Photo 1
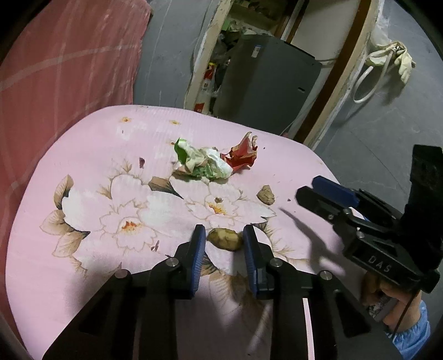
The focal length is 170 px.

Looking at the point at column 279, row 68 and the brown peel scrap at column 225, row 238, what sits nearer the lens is the brown peel scrap at column 225, row 238.
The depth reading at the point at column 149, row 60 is 43 cm.
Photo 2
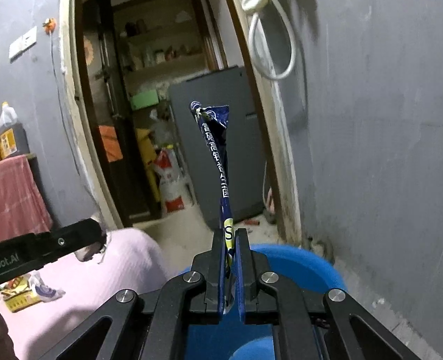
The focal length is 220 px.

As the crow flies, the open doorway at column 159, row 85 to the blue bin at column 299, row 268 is 194 cm.
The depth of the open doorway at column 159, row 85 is 180 cm.
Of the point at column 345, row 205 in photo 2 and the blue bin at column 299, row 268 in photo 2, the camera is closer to the blue bin at column 299, row 268 in photo 2.
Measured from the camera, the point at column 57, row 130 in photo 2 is 62 cm away.
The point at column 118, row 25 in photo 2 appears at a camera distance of 155 cm.
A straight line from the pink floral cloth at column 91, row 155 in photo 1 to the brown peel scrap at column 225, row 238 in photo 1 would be 14 cm long.
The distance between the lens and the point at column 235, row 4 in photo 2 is 65 cm.
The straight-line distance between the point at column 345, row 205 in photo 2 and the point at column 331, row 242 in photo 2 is 23 cm.
